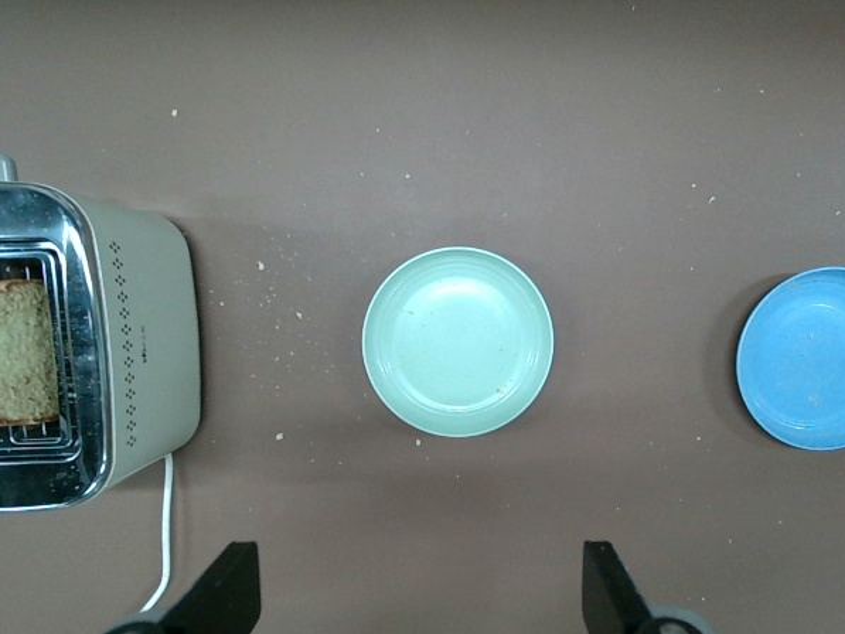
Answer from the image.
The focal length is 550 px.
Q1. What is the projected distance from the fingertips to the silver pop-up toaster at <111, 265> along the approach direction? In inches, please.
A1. 11 in.

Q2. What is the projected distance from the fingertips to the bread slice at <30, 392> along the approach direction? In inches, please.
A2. 9 in.

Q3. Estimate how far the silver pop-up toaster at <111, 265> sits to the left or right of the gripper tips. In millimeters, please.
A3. Left by 260 mm.

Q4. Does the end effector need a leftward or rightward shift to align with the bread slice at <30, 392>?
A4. Left.

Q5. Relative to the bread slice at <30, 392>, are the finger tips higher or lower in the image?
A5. Lower.

